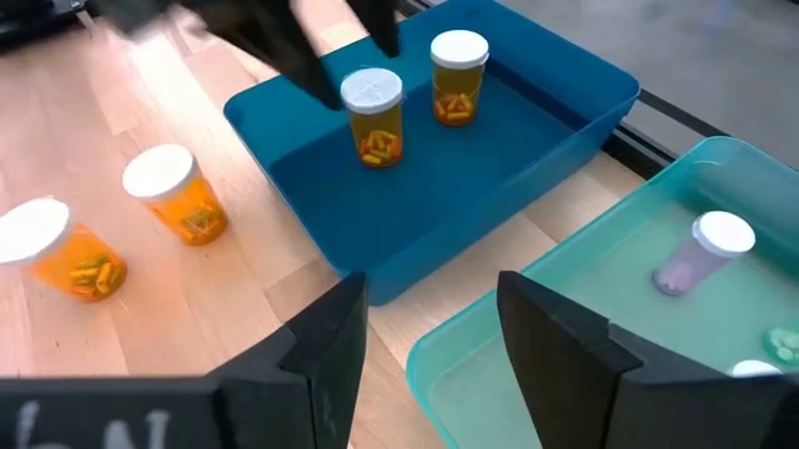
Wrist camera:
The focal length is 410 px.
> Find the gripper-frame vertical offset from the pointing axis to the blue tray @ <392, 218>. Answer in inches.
Down: 1.9 inches
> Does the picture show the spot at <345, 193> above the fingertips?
Yes
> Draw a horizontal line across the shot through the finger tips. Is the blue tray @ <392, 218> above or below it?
Above
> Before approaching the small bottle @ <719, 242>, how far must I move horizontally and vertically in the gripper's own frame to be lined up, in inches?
Right: 6.4 inches, down: 1.2 inches
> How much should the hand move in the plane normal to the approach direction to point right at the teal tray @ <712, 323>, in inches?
Right: 7.3 inches, down: 3.6 inches
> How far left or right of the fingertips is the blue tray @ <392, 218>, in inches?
Left: 0.6 inches
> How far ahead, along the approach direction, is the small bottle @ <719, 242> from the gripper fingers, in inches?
Approximately 4.1 inches
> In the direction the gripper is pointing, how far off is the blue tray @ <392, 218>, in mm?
Approximately 198 millimetres
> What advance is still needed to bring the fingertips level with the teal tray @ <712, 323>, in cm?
Approximately 12.0 centimetres
